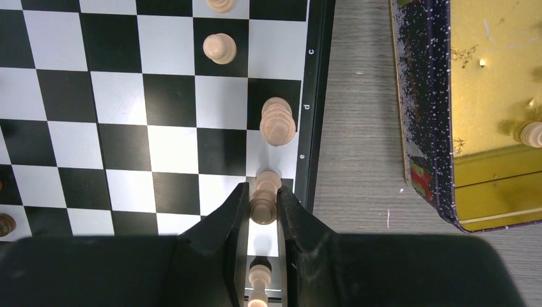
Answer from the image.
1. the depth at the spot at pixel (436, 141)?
About 14.2cm from the camera.
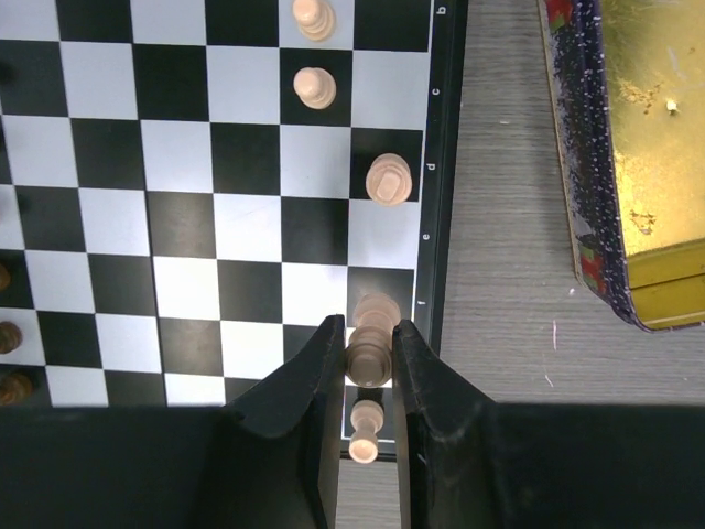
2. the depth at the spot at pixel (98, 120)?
About 22.0cm from the camera.
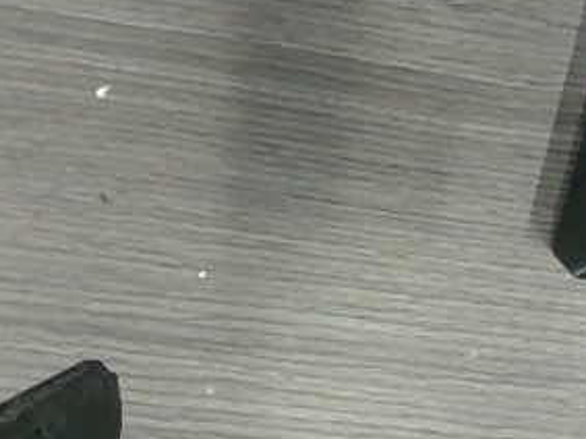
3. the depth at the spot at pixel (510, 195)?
About 20.1cm from the camera.
